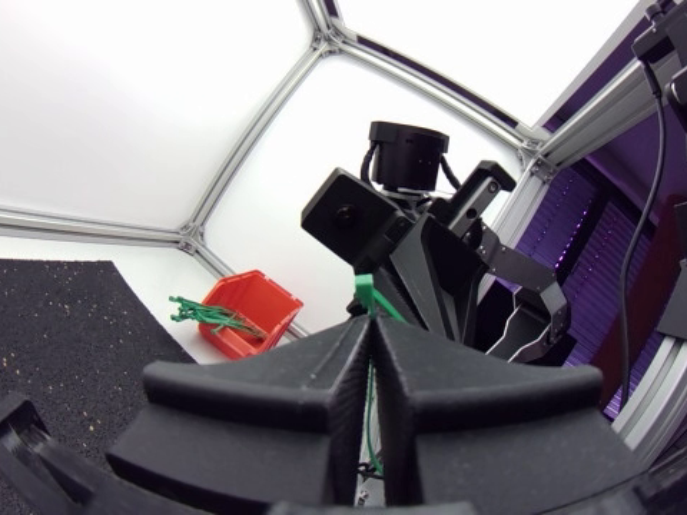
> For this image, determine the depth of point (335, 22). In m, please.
I'd say 0.750 m.
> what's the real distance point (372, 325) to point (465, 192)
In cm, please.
The distance is about 11.9 cm.
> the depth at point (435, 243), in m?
Looks like 0.166 m.
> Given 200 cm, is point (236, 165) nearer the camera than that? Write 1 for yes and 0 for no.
1
